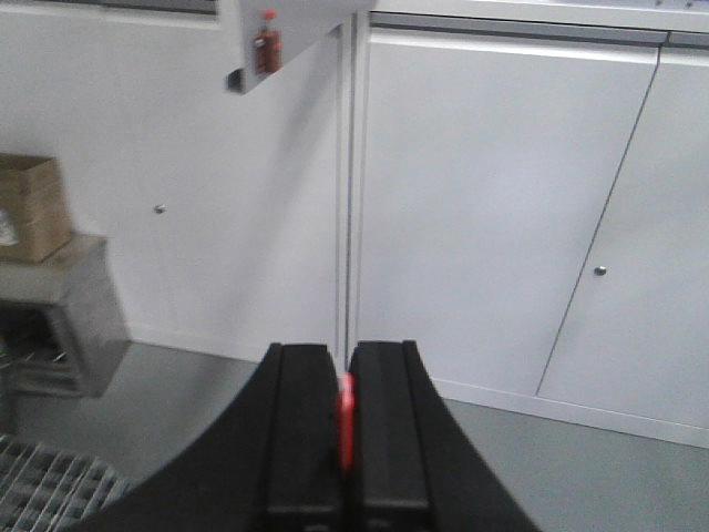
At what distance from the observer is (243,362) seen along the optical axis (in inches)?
55.40

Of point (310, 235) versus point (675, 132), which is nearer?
point (675, 132)

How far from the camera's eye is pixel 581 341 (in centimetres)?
111.7

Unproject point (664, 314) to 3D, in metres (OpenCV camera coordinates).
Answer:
(0.604, 0.137, 1.031)

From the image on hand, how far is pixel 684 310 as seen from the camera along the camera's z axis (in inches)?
40.10

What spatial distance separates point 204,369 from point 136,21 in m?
0.835

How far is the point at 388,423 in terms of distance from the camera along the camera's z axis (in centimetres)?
8.5

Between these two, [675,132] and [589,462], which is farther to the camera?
[589,462]

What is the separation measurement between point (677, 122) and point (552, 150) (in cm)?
17.6

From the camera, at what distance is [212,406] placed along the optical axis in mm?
1301

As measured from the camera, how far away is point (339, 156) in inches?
38.89

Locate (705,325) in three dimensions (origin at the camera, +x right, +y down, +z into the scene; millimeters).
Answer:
(680, 157, 1029)

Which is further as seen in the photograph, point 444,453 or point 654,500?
point 654,500

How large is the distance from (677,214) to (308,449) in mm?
998

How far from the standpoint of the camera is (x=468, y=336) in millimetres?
1178

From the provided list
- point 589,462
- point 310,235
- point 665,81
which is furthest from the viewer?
point 589,462

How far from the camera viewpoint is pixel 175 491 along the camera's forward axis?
70mm

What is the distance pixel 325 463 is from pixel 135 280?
1336 mm

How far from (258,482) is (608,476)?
1.333m

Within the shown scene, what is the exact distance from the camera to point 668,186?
0.882 meters

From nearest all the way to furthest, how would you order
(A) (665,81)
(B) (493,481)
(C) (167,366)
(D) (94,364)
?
(B) (493,481), (A) (665,81), (D) (94,364), (C) (167,366)

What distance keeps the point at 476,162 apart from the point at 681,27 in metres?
0.335

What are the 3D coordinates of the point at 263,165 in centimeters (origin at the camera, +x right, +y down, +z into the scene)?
(-15.0, -14.4, 104.0)
